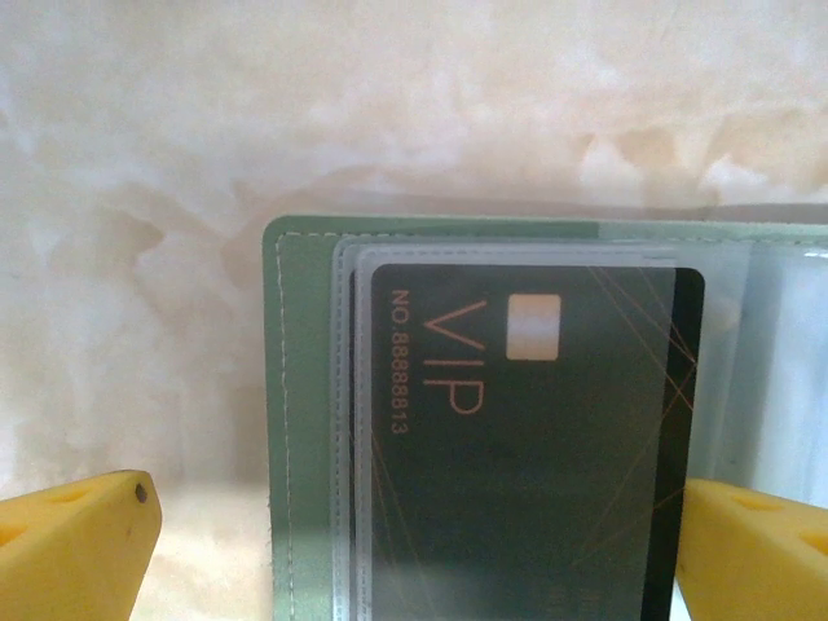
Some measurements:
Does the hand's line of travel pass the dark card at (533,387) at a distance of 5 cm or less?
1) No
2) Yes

2

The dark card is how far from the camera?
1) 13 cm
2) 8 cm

2

